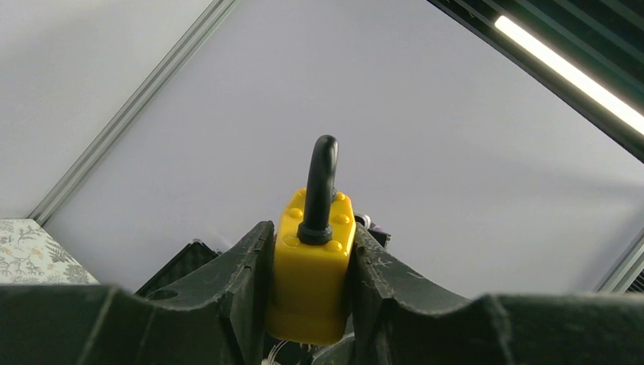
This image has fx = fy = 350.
Input: What's farther from the viewpoint: the spot at pixel <497, 304> or the spot at pixel <632, 260>?
Output: The spot at pixel <632, 260>.
Input: Quick one: depth of the spot at pixel <343, 122>?
Output: 0.790 m.
Input: What's the distance to the spot at pixel <45, 166> from the camera position?
Output: 0.714 m.
Input: Give me the depth of the spot at pixel <182, 212>.
Output: 0.785 m.
Input: Tell me how far into the scene the spot at pixel <41, 173> sits, measured from the camera.
Output: 0.716 m.
Input: How much is the distance from the spot at pixel <632, 260> to the spot at pixel <45, 166>?
Output: 1.219 m.
